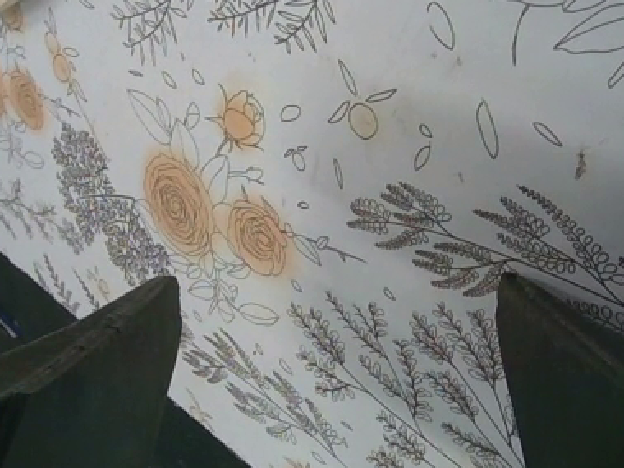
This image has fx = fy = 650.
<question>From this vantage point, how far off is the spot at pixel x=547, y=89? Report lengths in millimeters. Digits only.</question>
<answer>126</answer>
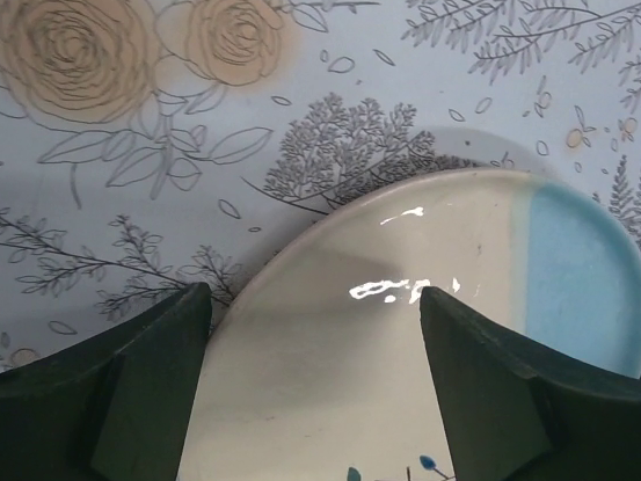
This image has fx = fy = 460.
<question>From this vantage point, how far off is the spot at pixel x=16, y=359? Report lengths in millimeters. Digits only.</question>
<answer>135</answer>
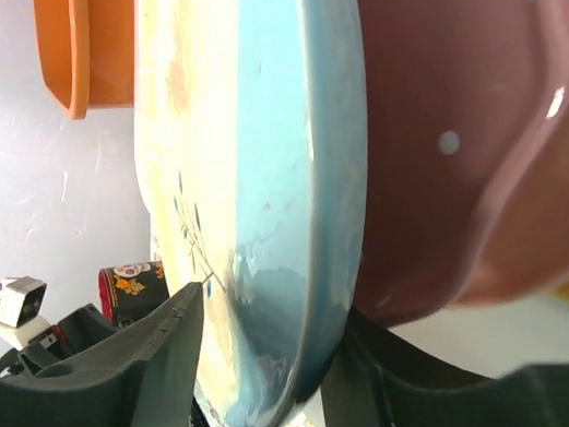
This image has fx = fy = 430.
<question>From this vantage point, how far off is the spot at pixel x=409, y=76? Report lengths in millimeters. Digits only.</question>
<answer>127</answer>
